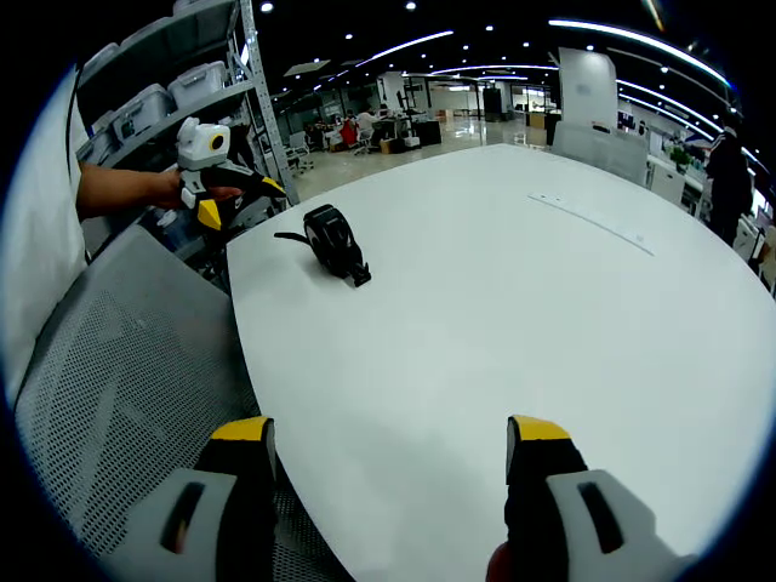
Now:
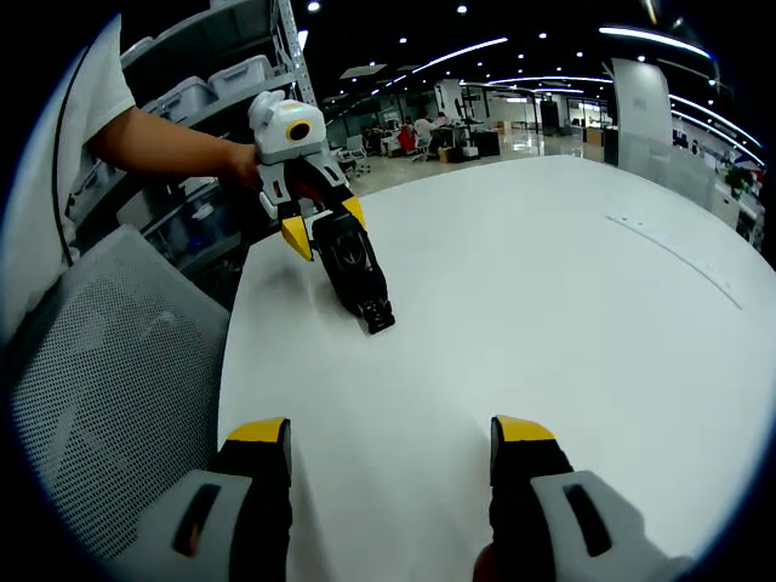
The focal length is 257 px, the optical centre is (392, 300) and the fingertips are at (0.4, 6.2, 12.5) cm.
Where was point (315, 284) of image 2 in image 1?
[303, 264]
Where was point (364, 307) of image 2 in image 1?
[349, 270]
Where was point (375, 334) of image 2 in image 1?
[359, 287]
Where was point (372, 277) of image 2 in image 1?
[352, 250]
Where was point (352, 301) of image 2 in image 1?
[340, 268]
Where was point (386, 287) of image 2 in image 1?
[361, 257]
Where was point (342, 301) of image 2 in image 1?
[331, 271]
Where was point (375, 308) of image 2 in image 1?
[356, 269]
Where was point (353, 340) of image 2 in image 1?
[344, 295]
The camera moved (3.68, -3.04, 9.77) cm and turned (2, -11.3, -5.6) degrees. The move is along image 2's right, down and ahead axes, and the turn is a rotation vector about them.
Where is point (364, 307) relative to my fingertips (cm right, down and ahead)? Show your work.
In image 1: (349, 270)
Lens distortion: small
Corrected for the turn = (349, 270) rotated by (-2, 11.3, 5.6) degrees = (403, 278)
Parallax in x = 403 - 364 = 39 px
Pixels from centre = 403 - 392 = 11 px
Depth = (focal length * move right - pixels from centre * move ahead) / parallax = (257 * 3.68 - 11 * 9.77) / 39 = (945.76 - 107.47) / 39 = 838.29 / 39 = 21.5 cm
Right of the camera = (x - centre x) * depth / focal length = (364 - 392) * 21.5 / 257 = -2.3 cm
Down from the camera = (y - centre y) * depth / focal length = (307 - 300) * 21.5 / 257 = 0.6 cm
From the fingertips = (right, down, depth) - fingertips = (-2.3, 0.6, 21.5) - (0.4, 6.2, 12.5) = (-2.7, -5.6, 9.0) cm
If I closed now, would that point be between the fingertips? no
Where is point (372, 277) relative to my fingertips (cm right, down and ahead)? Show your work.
In image 1: (352, 250)
Lens distortion: small
Corrected for the turn = (352, 250) rotated by (-2, 11.3, 5.6) degrees = (408, 259)
Parallax in x = 408 - 372 = 36 px
Pixels from centre = 408 - 392 = 16 px
Depth = (focal length * move right - pixels from centre * move ahead) / parallax = (257 * 3.68 - 16 * 9.77) / 36 = (945.76 - 156.32) / 36 = 789.44 / 36 = 21.9 cm
Right of the camera = (x - centre x) * depth / focal length = (372 - 392) * 21.9 / 257 = -1.7 cm
Down from the camera = (y - centre y) * depth / focal length = (277 - 300) * 21.9 / 257 = -2.0 cm
From the fingertips = (right, down, depth) - fingertips = (-1.7, -2.0, 21.9) - (0.4, 6.2, 12.5) = (-2.1, -8.2, 9.4) cm
If I closed now, would that point be between the fingertips? no
